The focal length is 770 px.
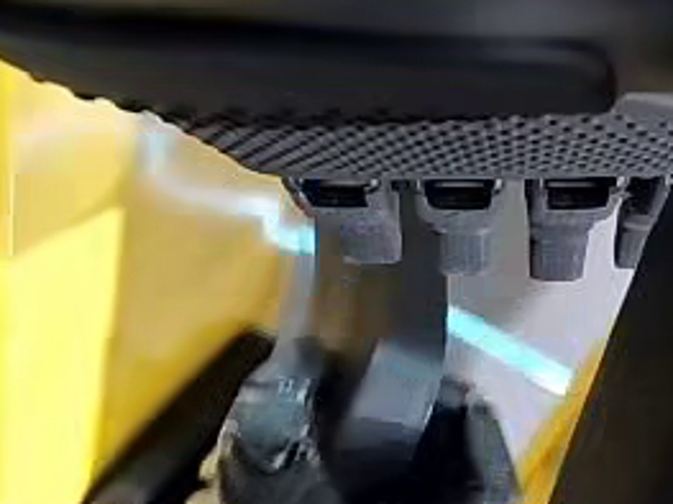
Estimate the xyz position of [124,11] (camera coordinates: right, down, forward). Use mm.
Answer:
(-15, -17, 64)

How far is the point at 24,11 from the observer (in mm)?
67

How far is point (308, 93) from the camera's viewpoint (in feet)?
0.233

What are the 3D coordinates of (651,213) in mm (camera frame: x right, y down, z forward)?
(55, -7, 130)

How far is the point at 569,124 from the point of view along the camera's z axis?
0.278ft

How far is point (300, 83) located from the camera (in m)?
0.068

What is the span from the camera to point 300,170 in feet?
0.363

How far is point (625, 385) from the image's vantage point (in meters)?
0.061

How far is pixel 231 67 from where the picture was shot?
2.71 inches

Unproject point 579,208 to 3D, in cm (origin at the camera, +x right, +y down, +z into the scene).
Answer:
(4.2, -0.8, 13.2)

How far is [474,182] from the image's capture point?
4.62 inches

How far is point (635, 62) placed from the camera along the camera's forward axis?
55 mm
